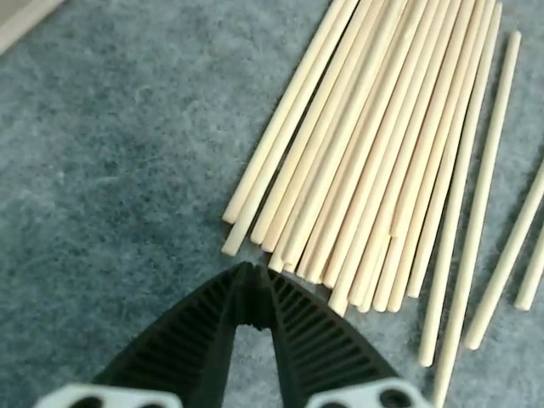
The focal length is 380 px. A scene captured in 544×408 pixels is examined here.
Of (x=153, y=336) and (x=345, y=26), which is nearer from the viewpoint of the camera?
(x=153, y=336)

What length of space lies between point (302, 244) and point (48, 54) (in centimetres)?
14.2

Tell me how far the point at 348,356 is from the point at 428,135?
0.460ft

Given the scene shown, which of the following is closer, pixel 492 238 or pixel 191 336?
pixel 191 336

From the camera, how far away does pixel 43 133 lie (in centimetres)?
16.4

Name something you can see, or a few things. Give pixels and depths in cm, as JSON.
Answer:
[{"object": "wooden chopsticks", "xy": [374, 153], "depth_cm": 18.2}]

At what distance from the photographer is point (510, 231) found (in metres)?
0.194

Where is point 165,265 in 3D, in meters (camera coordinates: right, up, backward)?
(-0.046, -0.025, -0.157)

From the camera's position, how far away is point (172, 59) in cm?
18.6

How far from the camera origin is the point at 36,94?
16.7cm

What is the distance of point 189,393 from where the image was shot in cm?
7.8

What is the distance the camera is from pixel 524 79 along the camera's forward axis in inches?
9.02

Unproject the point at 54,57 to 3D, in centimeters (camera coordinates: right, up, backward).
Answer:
(-10.1, 6.6, -17.3)

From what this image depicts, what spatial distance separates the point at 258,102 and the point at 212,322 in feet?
0.402

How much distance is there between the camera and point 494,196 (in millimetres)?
199

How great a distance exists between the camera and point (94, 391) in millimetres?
71

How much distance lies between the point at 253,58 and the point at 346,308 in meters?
0.131
